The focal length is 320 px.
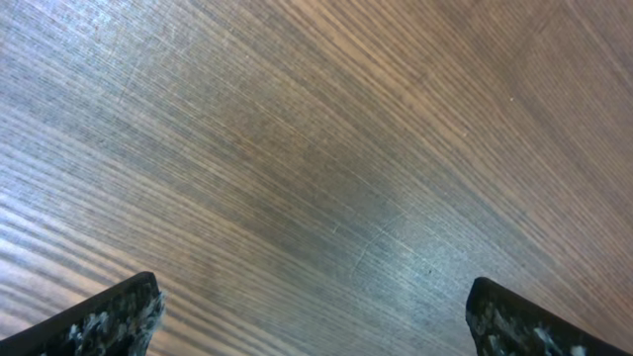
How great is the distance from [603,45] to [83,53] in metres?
0.25

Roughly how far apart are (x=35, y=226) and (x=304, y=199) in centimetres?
10.6

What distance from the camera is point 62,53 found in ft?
0.37

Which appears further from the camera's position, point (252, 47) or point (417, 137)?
point (417, 137)

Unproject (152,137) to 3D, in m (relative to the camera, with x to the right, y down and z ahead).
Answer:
(-0.065, -0.016, 0.126)

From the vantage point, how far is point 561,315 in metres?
0.21

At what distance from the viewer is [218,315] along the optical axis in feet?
0.49

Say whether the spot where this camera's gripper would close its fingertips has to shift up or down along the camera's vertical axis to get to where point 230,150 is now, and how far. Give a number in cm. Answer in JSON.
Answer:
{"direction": "up", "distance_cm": 4.6}

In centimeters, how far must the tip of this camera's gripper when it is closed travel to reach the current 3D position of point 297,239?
5.7

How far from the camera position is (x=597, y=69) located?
0.588 ft

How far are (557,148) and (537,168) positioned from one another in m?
0.02

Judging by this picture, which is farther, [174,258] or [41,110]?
[174,258]

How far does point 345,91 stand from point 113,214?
0.11 m

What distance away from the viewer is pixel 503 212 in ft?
0.59

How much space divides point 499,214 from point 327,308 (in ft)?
0.36

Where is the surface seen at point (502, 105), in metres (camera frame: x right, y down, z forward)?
(0.098, -0.039, 0.167)

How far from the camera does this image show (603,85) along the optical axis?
7.19 inches

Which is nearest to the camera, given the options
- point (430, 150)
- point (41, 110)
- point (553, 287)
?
point (41, 110)

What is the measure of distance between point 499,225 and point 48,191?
21.7cm

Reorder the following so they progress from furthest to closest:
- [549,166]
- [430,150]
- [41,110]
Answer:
[549,166], [430,150], [41,110]

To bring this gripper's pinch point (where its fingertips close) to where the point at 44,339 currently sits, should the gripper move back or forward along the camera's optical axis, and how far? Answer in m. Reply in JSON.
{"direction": "back", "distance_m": 0.038}

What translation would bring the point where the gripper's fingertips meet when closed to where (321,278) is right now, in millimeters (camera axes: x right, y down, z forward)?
(3, 15, 63)

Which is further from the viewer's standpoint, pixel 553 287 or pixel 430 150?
pixel 553 287

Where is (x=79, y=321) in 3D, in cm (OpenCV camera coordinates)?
(-4.8, 2.9, 6.4)

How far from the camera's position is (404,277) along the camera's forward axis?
17.2 cm

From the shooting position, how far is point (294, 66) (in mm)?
135

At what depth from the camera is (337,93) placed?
143 mm
